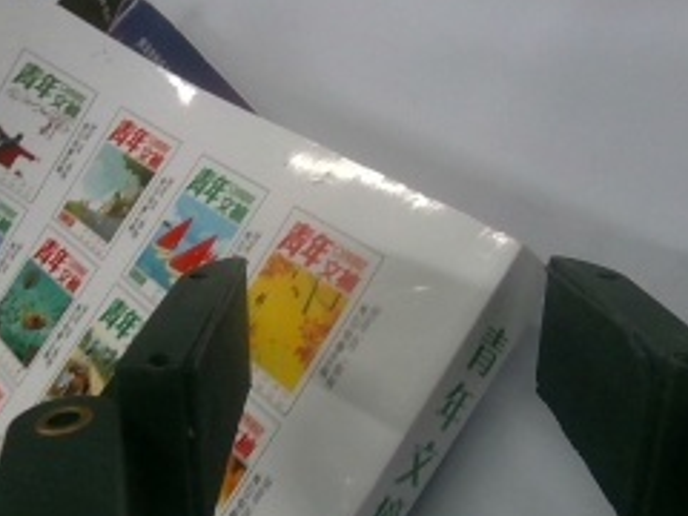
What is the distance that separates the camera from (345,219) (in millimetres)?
107

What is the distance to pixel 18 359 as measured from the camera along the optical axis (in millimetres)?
155

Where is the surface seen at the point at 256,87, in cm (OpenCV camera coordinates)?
(-2.9, -5.7, 20.9)

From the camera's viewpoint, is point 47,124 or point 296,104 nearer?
point 47,124

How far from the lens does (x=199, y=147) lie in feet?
0.455

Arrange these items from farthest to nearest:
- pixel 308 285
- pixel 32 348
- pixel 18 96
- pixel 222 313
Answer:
1. pixel 18 96
2. pixel 32 348
3. pixel 308 285
4. pixel 222 313

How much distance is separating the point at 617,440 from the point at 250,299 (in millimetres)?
65

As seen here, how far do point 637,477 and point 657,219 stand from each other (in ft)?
0.220

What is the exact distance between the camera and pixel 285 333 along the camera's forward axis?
106 mm

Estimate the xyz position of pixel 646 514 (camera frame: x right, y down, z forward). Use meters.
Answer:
(0.034, 0.029, 0.070)

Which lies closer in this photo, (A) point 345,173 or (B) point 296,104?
(A) point 345,173

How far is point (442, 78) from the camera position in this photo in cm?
16.7

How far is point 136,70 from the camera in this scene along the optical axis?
160mm

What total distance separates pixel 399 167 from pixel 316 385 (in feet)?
0.257

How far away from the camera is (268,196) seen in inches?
4.75

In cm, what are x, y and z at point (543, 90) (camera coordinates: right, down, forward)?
(4.7, -4.0, 14.9)

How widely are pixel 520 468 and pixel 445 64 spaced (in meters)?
0.105

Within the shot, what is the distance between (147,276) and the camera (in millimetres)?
142

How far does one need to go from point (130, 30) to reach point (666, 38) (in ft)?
0.618

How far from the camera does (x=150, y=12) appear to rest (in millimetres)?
238

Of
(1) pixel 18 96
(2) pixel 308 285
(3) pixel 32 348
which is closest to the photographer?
(2) pixel 308 285

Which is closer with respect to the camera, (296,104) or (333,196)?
(333,196)

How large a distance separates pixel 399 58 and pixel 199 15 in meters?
0.110
